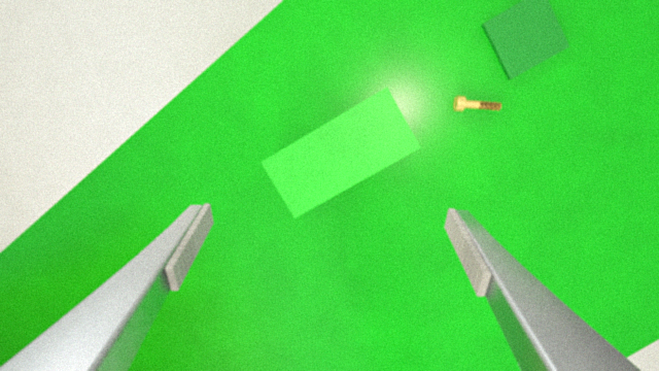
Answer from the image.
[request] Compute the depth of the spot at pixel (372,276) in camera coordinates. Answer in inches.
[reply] 15.0 inches.
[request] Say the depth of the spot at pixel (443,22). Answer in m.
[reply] 0.335 meters.
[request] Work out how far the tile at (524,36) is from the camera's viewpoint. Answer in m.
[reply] 0.326 meters.
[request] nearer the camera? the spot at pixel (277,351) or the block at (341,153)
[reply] The block at (341,153).
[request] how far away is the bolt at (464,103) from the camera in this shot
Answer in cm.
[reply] 33.1 centimeters.
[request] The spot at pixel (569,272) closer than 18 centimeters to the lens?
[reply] No.
